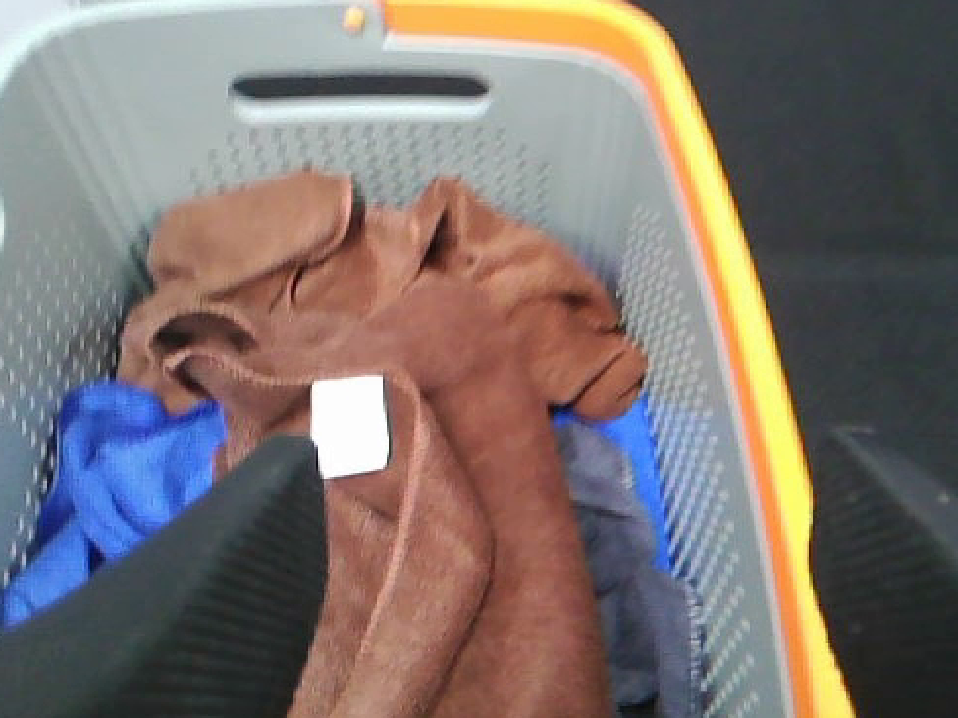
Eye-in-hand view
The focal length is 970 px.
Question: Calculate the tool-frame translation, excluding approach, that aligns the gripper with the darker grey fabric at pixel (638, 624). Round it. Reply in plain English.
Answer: Move 1 inch right and 7 inches down to align with the darker grey fabric.

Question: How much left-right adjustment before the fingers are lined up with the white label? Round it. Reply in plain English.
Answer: Maybe 3 inches left.

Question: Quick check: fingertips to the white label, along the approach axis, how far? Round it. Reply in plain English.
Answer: Estimated 8 inches.

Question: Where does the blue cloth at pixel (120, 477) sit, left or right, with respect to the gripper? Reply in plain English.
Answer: From what I can see, left.

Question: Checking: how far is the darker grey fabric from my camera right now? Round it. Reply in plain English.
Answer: Depth: 14 inches.

